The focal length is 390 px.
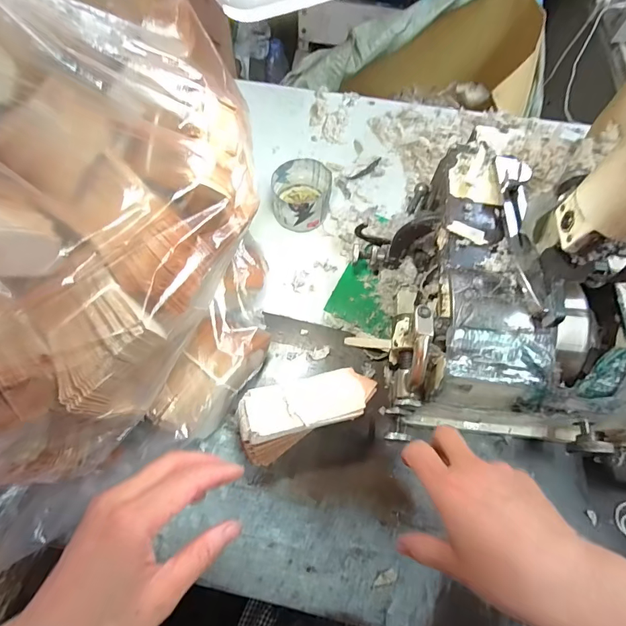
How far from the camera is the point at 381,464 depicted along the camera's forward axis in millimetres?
378

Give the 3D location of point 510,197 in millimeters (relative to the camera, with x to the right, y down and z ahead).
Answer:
(166, -97, 327)

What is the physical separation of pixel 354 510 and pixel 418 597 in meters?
0.08

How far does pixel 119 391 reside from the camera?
0.28m

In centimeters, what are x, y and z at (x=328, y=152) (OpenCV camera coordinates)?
(2.1, -21.8, 52.9)

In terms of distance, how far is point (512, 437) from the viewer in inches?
15.18

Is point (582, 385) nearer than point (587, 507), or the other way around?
point (582, 385)

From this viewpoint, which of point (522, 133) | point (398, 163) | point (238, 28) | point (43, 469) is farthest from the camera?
point (238, 28)

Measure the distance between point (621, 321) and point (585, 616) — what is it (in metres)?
0.20

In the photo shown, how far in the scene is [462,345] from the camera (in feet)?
0.94

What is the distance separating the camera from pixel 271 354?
1.337ft

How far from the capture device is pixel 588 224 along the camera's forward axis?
8.97 inches

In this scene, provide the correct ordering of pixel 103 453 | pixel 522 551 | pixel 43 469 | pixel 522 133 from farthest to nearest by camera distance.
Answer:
pixel 522 133 → pixel 103 453 → pixel 43 469 → pixel 522 551

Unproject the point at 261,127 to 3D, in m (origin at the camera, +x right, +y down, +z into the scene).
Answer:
(-0.071, -0.256, 0.538)

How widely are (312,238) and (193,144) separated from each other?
0.693ft

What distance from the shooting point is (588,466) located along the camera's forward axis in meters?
0.38

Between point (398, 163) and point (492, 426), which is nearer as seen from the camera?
point (492, 426)

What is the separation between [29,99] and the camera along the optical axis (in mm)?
303

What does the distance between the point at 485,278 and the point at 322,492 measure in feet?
0.78

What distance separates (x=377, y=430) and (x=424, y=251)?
19.1 centimetres

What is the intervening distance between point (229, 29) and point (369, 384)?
1.47 m

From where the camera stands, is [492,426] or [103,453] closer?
[103,453]

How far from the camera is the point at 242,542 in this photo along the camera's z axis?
0.34 m
